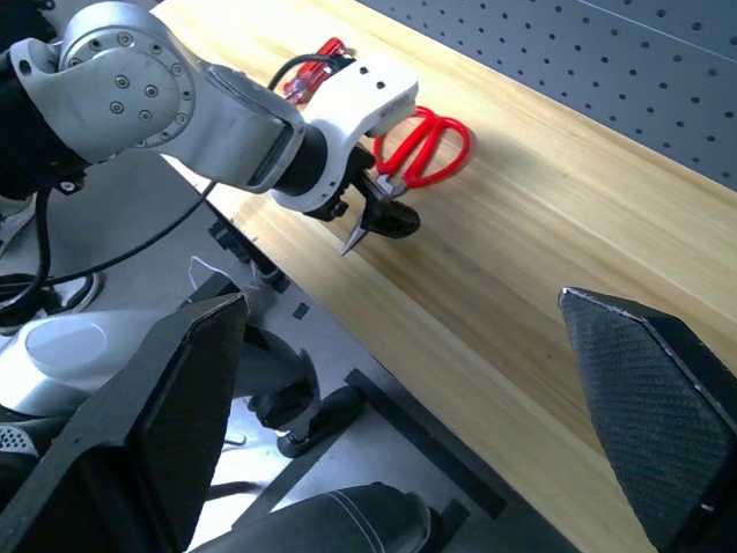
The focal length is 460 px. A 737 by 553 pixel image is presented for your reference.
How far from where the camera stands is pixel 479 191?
0.404 metres

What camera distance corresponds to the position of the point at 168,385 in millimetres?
66

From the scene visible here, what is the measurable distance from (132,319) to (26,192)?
190 millimetres

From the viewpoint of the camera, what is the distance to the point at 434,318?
0.360 m

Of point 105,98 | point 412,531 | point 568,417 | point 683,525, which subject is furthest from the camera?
point 412,531

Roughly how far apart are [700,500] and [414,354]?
0.289 meters

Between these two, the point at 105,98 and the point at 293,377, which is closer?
the point at 105,98

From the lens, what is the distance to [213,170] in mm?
265

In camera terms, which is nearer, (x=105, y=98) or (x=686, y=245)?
(x=105, y=98)

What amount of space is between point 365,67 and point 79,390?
0.327 meters

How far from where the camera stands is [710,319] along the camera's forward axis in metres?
0.324

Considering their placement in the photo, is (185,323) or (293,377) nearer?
(185,323)

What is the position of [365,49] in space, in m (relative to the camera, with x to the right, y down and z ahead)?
(-0.004, -0.257, 0.513)

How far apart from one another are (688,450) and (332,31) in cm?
57.6

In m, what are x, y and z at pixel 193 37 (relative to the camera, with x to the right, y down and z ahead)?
(-0.225, -0.309, 0.581)

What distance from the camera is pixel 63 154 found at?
0.223 m

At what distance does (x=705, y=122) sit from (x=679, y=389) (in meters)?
0.378

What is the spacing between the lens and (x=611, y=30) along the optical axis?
0.361 meters

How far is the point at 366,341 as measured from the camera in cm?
36.6

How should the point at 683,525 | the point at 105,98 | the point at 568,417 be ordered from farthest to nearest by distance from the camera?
the point at 568,417, the point at 105,98, the point at 683,525

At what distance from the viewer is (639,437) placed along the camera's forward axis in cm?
7.6

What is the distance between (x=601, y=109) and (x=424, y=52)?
19.4cm

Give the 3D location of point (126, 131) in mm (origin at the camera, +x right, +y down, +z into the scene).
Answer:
(-122, -73, 227)
